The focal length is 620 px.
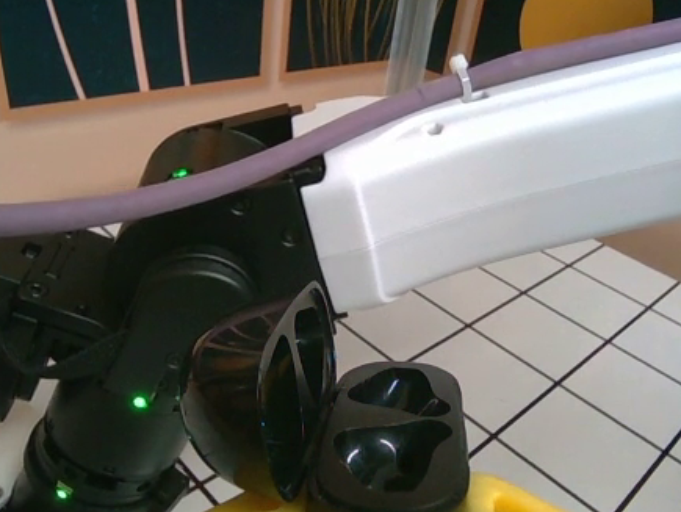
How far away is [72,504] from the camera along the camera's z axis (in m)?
0.239

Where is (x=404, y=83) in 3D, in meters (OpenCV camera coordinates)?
(0.102, -0.271, 0.991)

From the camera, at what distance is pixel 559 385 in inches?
20.96

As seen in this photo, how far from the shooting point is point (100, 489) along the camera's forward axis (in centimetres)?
23.8

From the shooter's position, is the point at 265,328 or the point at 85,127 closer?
the point at 265,328

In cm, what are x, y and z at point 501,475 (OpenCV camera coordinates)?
(11.7, 16.0, 43.8)

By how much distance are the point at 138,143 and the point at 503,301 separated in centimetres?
45.0

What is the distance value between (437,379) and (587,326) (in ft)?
1.853

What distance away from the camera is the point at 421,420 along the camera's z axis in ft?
0.283

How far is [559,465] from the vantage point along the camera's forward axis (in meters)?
0.451

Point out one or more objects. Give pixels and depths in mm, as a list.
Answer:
- case [404,498]: 70 mm
- lid [295,382]: 84 mm

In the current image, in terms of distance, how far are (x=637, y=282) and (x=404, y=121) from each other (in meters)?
0.612

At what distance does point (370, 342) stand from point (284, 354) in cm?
47.6

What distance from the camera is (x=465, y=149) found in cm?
18.3

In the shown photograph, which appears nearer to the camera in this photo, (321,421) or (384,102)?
(321,421)

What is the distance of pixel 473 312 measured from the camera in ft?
2.005

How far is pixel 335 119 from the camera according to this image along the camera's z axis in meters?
0.191
